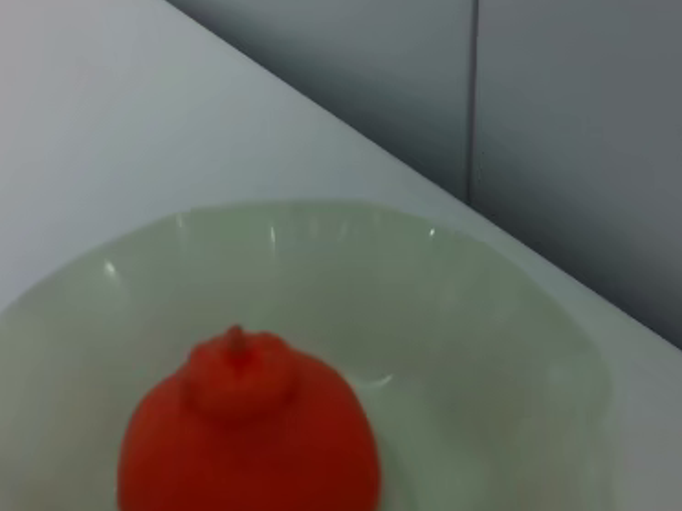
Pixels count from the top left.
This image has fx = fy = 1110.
Looking through the camera, the spot at (301, 162) is about 552 millimeters away.
Along the camera's viewing axis, the spot at (389, 222) is 431 millimeters out.
In this image, the depth of the spot at (519, 310) is roughly 412 millimeters.
Taking depth into account, the spot at (384, 424) and the spot at (323, 427) are 68 millimeters apart.
The distance from the spot at (301, 162) to the spot at (426, 319) is 155 millimeters.
The spot at (426, 319) is at a depth of 424 millimeters.
